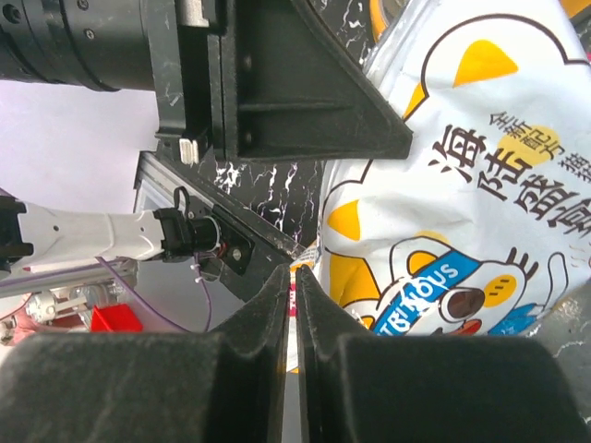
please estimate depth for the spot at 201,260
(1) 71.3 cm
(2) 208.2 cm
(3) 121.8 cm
(1)
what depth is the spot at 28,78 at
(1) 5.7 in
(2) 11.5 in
(1)
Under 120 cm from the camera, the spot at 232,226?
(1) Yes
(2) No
(1)
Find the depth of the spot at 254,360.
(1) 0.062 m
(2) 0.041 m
(2)
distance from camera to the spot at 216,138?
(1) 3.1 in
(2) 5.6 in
(2)
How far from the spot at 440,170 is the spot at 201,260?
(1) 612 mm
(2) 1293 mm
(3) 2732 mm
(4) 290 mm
(1)
